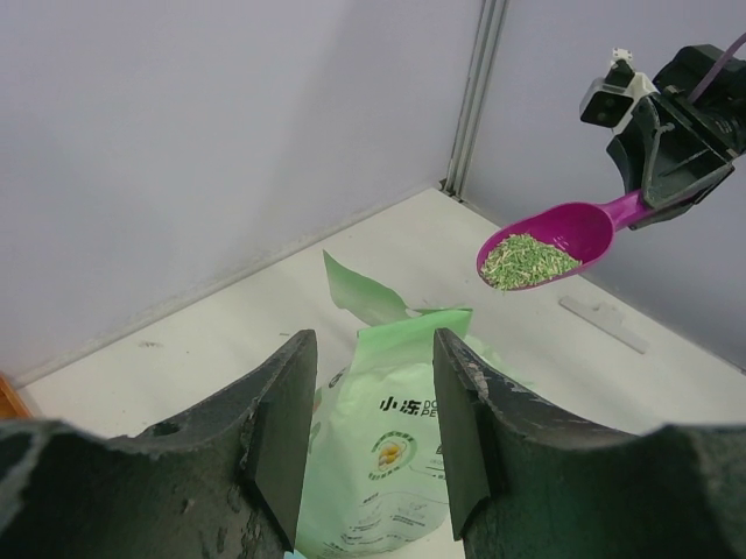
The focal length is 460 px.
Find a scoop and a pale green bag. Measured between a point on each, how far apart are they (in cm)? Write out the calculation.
Scoop: pixel (581, 227), depth ≈ 38.2 cm
Pale green bag: pixel (374, 486), depth ≈ 36.9 cm
Gap in the image plane ≈ 27.4 cm
Depth gap = 38.2 − 36.9 = 1.3 cm
Distance = √(gap in the image plane² + depth gap²) = √(27.4² + 1.3²) = 27.4 cm
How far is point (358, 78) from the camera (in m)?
0.701
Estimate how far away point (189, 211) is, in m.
0.619
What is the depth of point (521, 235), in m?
0.374
